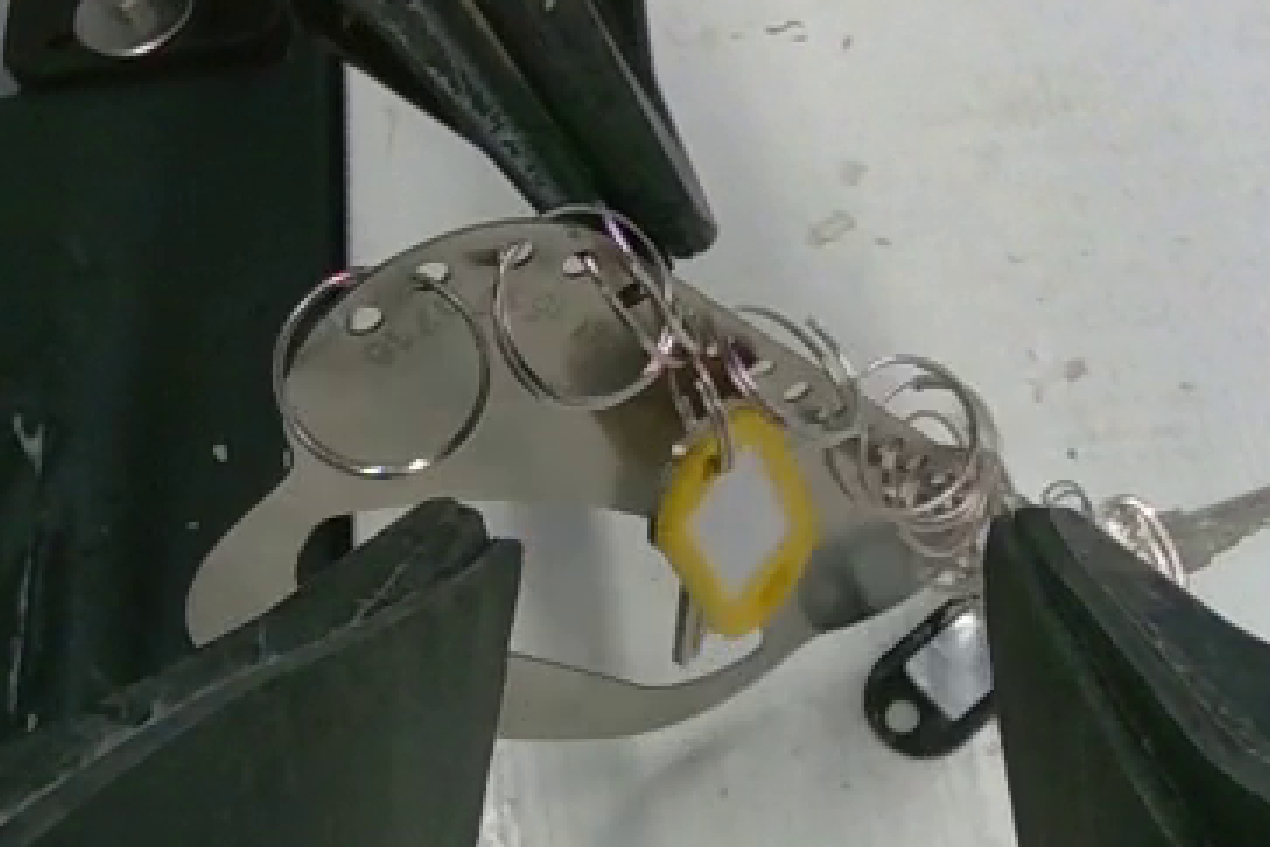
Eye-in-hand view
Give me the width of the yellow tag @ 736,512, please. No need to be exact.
Maybe 2 centimetres.
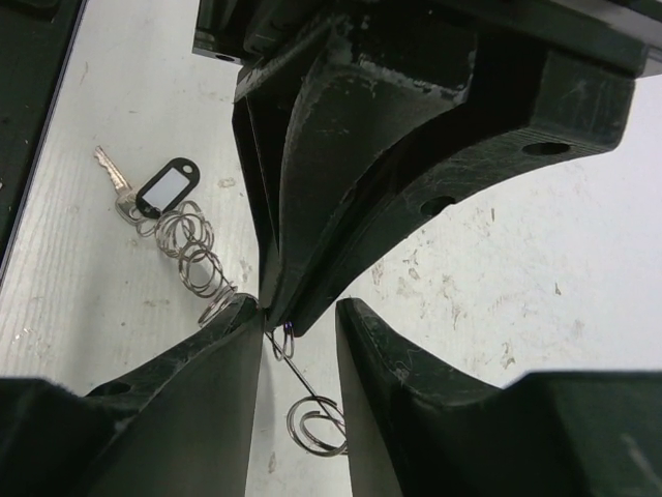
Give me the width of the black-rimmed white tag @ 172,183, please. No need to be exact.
Maybe 2 centimetres.
